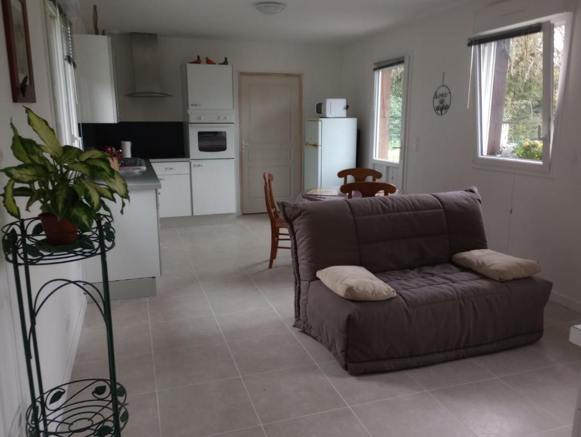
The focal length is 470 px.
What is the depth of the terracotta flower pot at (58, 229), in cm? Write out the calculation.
Opposite edges: (42, 227), (77, 227)
True span ≈ 11.4 cm
Span in pixels = 77 - 42 = 35 px
Distance from the camera = focal length × true span / span in pixels = 470 × 11.4 / 35 = 153.1 cm
